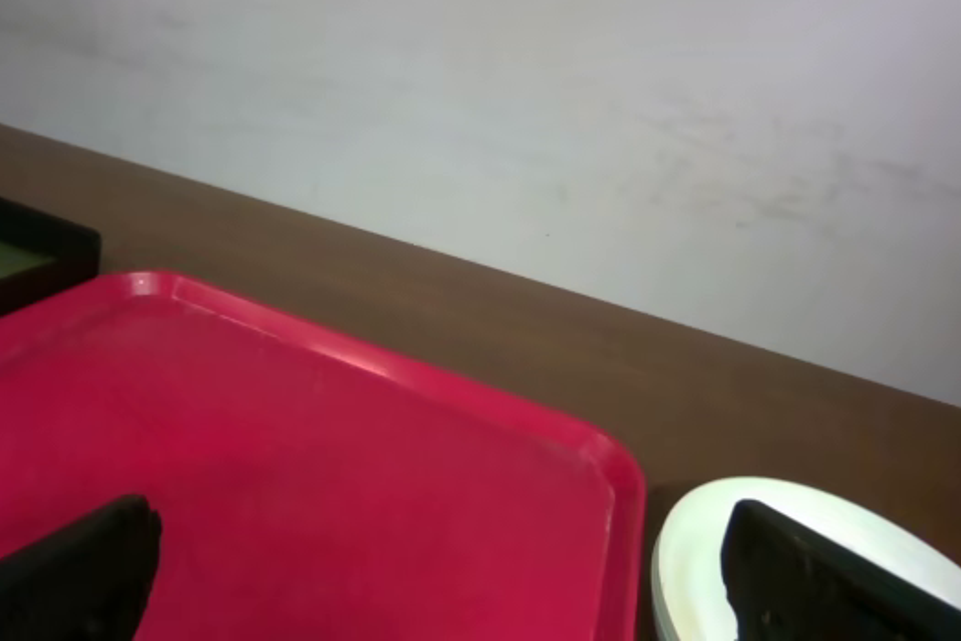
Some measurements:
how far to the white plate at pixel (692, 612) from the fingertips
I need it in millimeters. About 258 millimeters.
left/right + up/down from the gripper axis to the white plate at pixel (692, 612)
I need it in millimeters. The gripper should go 124 millimeters to the right and 184 millimeters down.
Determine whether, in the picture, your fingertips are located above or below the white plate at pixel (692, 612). The fingertips appear above the white plate at pixel (692, 612) in the picture.
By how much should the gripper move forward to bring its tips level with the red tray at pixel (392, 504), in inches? It's 7.0 inches.
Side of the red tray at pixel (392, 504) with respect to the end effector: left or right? Hmm, left.
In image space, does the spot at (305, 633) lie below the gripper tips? Yes.
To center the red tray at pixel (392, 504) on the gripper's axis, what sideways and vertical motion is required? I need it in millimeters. In the gripper frame, pointing the fingers straight at the red tray at pixel (392, 504) calls for a shift of 26 millimeters to the left and 160 millimeters down.
